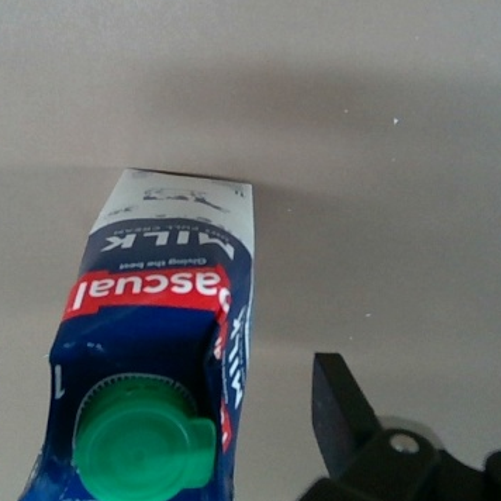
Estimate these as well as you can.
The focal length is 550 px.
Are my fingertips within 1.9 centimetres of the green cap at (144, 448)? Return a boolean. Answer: false
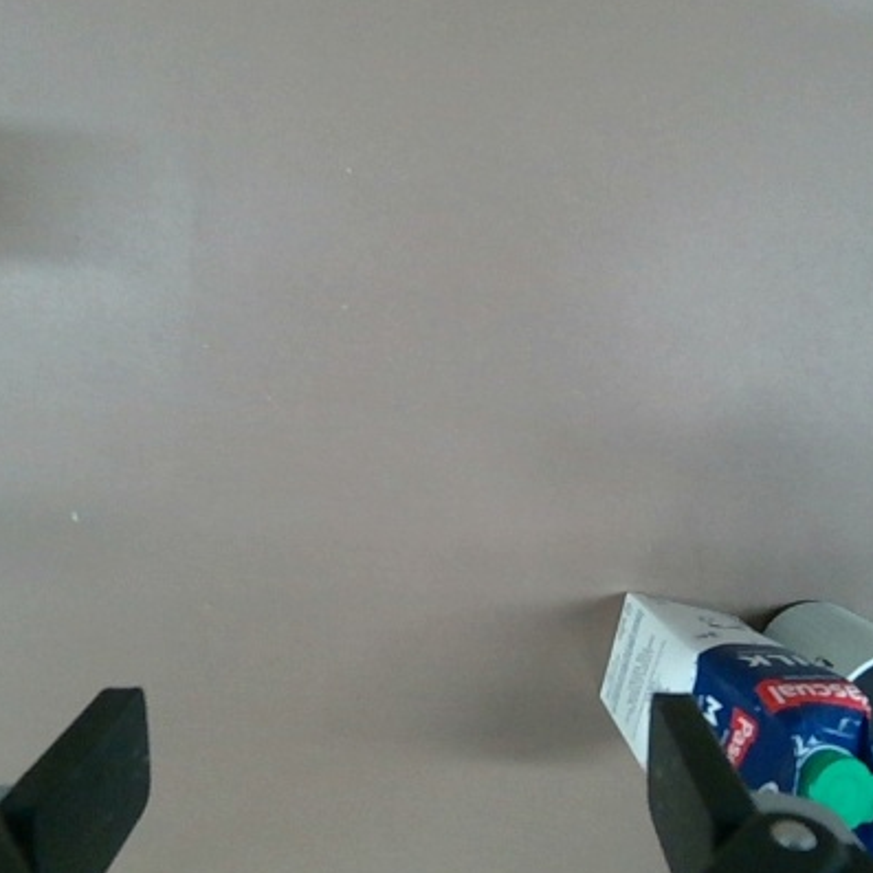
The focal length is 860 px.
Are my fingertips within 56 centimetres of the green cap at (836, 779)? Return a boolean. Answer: true
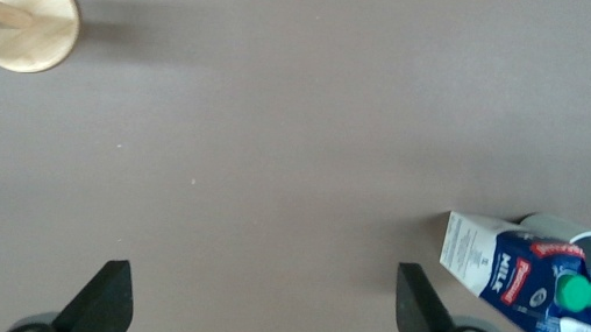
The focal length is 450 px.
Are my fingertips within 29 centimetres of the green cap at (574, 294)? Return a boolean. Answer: false
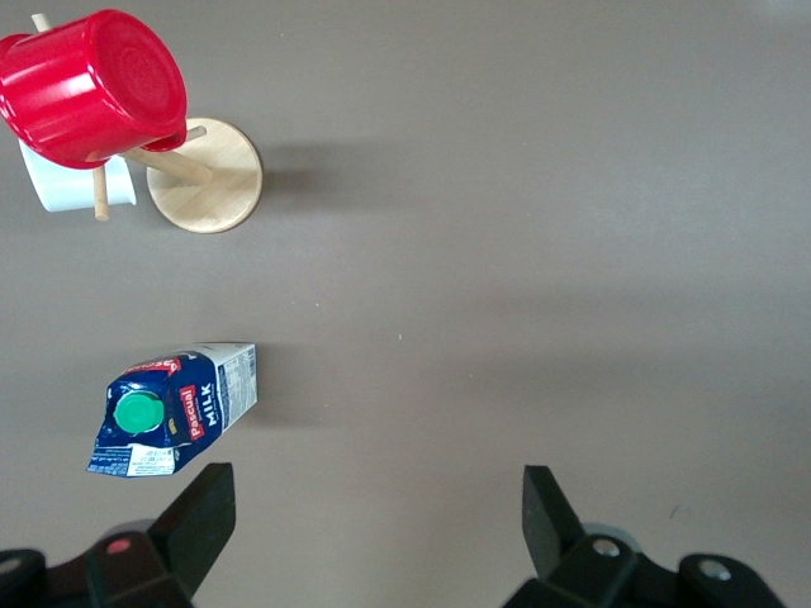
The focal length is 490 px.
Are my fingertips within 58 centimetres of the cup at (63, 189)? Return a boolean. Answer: true
